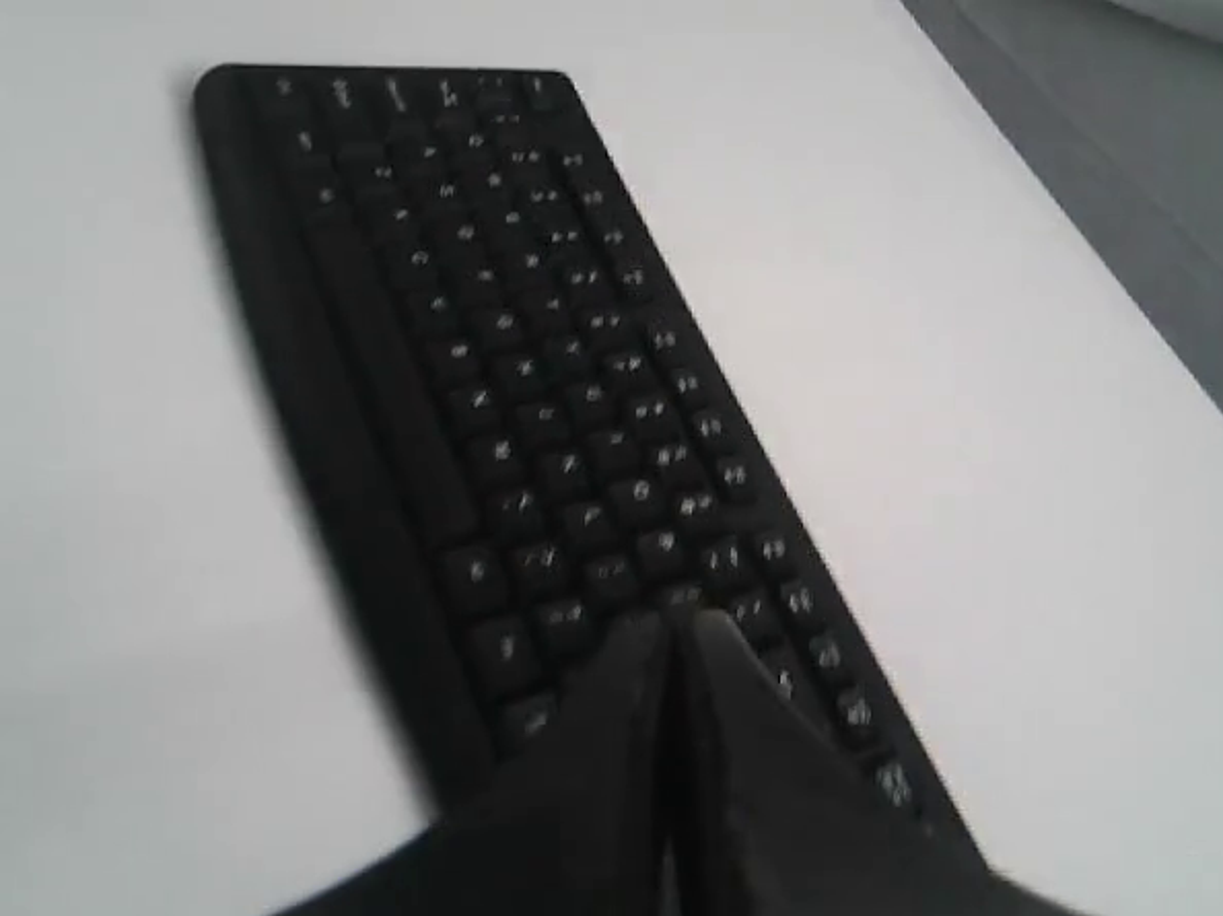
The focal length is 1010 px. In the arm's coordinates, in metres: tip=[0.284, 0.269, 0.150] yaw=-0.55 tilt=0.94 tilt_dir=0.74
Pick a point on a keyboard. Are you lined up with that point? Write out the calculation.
Keyboard: at (532, 464)
Going straight down, the gripper lands at: (404, 902)
Error right in the picture ~ 0.018 m
Error up in the picture ~ 0.120 m
Picture right, in the arm's axes = (cos(yaw), sin(yaw)) = (cos(-0.55), sin(-0.55)) = (0.853, -0.523)
Picture up, in the arm's axes = (-sin(yaw), cos(yaw)) = (0.523, 0.853)
Move = error right * picture right + error up * picture up = 0.018 * (0.853, -0.523) + 0.120 * (0.523, 0.853) = (0.078, 0.093) m
New position = tip + move = (0.284, 0.269) + (0.078, 0.093) = (0.362, 0.362) m
Distance to move = sqrt(0.078**2 + 0.093**2) = 0.121 m
Lined up (within 0.02 m)? 0.121 >= 0.02, so no
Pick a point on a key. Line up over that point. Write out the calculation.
Key: at (501, 657)
Going straight down, the gripper lands at: (404, 902)
Error right in the picture ~ 0.013 m
Error up in the picture ~ 0.059 m
Picture right, in the arm's axes = (cos(yaw), sin(yaw)) = (cos(-0.55), sin(-0.55)) = (0.853, -0.523)
Picture up, in the arm's axes = (-sin(yaw), cos(yaw)) = (0.523, 0.853)
Move = error right * picture right + error up * picture up = 0.013 * (0.853, -0.523) + 0.059 * (0.523, 0.853) = (0.042, 0.044) m
New position = tip + move = (0.284, 0.269) + (0.042, 0.044) = (0.326, 0.313) m
Distance to move = sqrt(0.042**2 + 0.044**2) = 0.061 m
Already lined up (within 0.02 m)? 0.061 >= 0.02, so no
